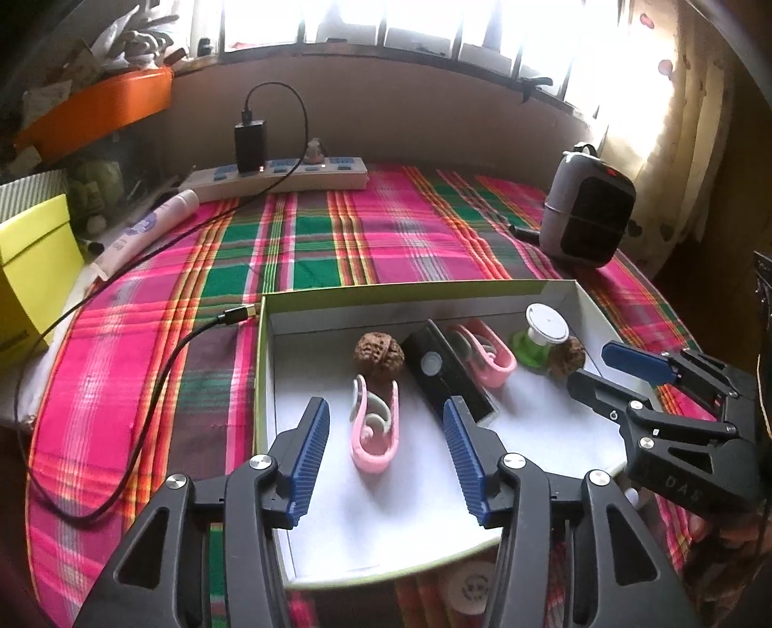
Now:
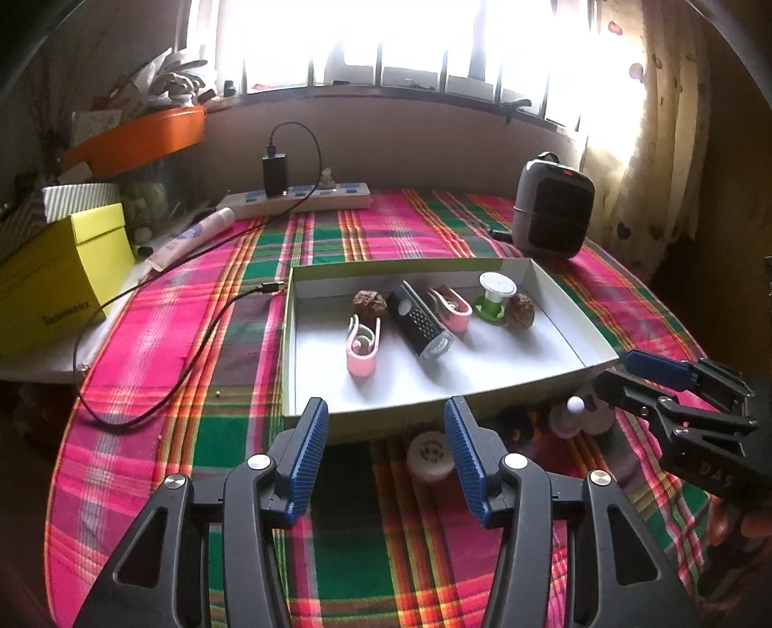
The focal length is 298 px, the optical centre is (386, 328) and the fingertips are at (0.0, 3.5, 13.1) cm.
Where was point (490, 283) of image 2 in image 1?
[539, 323]
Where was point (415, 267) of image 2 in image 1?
[436, 293]
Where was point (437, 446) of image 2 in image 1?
[481, 580]
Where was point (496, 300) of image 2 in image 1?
[542, 342]
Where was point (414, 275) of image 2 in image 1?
[435, 303]
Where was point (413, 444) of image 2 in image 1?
[453, 581]
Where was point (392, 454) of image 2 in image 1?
[421, 582]
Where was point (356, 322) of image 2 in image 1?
[363, 390]
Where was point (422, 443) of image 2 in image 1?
[464, 580]
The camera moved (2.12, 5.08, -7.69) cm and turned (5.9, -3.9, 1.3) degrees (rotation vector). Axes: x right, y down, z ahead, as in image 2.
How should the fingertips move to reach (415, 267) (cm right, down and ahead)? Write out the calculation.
In image 1: (436, 293)
Lens distortion: small
Corrected for the turn = (436, 293) rotated by (-5.9, 3.9, -1.3) degrees = (456, 322)
Shift in y = 322 - 267 = 55 px
Pixels from centre = 322 - 328 = -6 px
Depth = (focal length * move down - pixels from centre * move ahead) / shift = (298 * 5.08 - (-6) * (-7.69)) / 55 = (1513.84 - 46.14) / 55 = 1467.7 / 55 = 26.7 cm
Right of the camera = (x - centre x) * depth / focal length = (415 - 386) * 26.7 / 298 = 2.6 cm
Down from the camera = (y - centre y) * depth / focal length = (267 - 328) * 26.7 / 298 = -5.5 cm
From the fingertips = (right, down, depth) - fingertips = (2.6, -5.5, 26.7) - (0.0, 3.5, 13.1) = (2.6, -9.0, 13.6) cm
Would closing now pinch that exact spot? no
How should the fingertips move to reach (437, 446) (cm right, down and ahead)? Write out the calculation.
In image 1: (481, 580)
Lens distortion: too large to triangulate
Depth by eye: about 15.0 cm
Right of the camera: about 2.8 cm
Down from the camera: about 6.3 cm
From the fingertips = (right, down, depth) - fingertips = (2.8, 6.3, 15.0) - (0.0, 3.5, 13.1) = (2.8, 2.8, 1.9) cm
Would closing now pinch that exact spot? no
